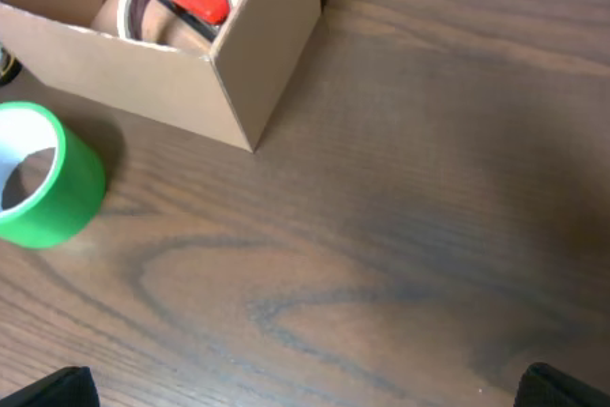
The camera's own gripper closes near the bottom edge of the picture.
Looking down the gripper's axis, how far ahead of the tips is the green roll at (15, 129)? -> 238 mm
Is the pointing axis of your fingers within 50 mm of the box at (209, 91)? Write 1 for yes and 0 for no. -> 0
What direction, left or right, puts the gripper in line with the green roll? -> left
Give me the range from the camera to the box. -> 256 mm
